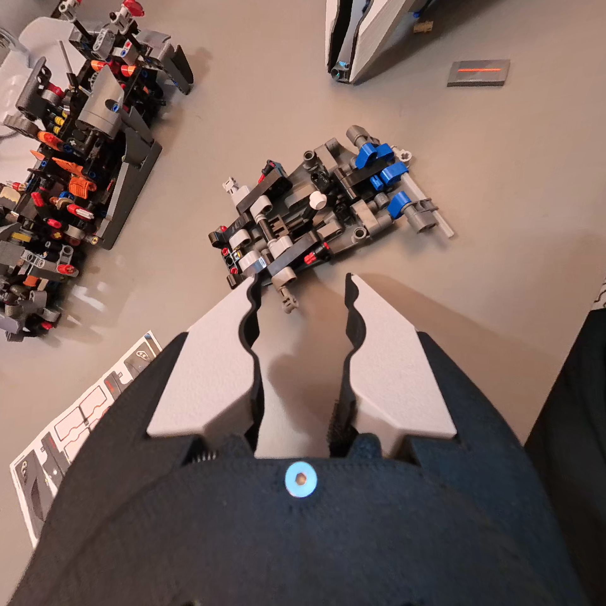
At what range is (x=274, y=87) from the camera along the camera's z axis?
0.20 m

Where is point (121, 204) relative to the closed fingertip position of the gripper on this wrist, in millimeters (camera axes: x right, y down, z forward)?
(-151, -66, 59)

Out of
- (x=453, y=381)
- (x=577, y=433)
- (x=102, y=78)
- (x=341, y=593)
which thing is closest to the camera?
(x=341, y=593)

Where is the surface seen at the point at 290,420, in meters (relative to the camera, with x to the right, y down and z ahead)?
(-0.008, 0.071, 0.154)

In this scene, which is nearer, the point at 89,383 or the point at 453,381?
the point at 453,381

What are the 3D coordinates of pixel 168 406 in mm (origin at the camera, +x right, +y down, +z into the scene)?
(-35, 27, 66)

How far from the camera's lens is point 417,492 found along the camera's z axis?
0.155 feet

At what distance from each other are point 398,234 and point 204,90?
0.709 ft

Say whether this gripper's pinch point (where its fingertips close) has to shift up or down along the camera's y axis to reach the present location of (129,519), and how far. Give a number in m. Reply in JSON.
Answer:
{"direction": "down", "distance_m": 0.053}

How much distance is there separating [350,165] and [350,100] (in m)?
0.06

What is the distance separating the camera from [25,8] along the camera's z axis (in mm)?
335

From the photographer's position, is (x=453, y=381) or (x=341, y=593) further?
(x=453, y=381)

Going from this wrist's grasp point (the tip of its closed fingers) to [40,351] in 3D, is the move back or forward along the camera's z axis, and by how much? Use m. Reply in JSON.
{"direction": "forward", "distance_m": 0.064}

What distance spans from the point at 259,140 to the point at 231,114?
4.1 cm

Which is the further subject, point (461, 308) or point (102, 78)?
point (102, 78)

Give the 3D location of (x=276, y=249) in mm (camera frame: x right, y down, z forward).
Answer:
(-16, -32, 152)

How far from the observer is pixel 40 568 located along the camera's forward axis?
42mm

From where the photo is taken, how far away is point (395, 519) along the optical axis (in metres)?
0.04

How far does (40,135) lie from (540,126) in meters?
0.33

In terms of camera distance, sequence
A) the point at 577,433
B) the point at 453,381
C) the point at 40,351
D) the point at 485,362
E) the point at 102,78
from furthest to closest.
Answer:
the point at 40,351
the point at 102,78
the point at 577,433
the point at 485,362
the point at 453,381

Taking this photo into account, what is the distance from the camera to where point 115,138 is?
0.692 ft

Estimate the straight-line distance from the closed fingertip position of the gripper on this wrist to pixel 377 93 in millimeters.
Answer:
144

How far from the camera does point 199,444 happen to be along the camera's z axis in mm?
62

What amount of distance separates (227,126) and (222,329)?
197 mm

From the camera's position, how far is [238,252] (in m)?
0.17

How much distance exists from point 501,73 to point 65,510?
268 mm

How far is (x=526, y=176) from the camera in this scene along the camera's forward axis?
14.5 cm
